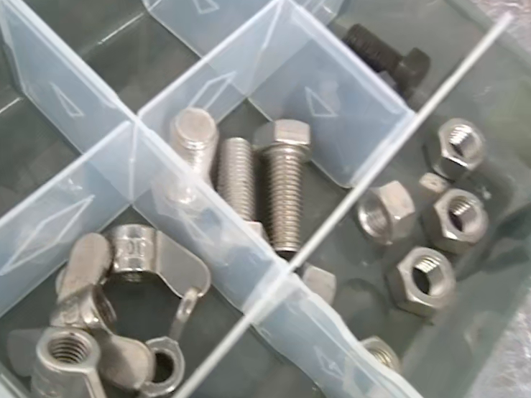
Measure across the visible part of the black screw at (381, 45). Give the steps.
True size ≈ 4.2 cm
Edge pixels: (357, 23), (421, 81)
Size in pixels = √((421 − 357)² + (81 − 23)²) = 86 px
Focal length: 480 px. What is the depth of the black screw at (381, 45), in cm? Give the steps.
Distance = focal length × true size ÷ size in pixels = 480 × 4.2 ÷ 86 = 23.4 cm
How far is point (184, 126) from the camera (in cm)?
15.4
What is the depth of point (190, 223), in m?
0.161
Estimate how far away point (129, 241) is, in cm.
17.2
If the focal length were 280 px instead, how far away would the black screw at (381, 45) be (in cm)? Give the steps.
Distance = focal length × true size ÷ size in pixels = 280 × 4.2 ÷ 86 = 13.7 cm
